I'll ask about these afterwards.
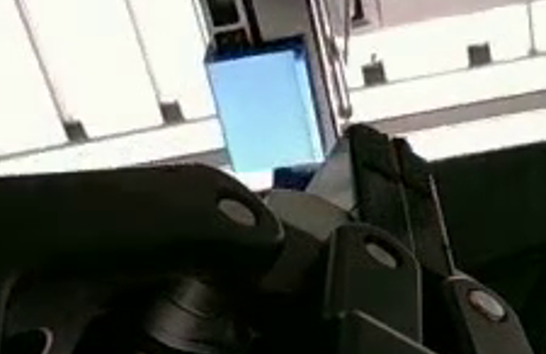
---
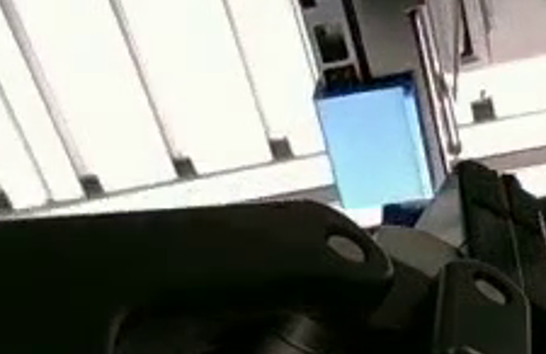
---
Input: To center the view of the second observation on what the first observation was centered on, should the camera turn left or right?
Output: Right
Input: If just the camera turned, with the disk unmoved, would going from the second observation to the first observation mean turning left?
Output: No
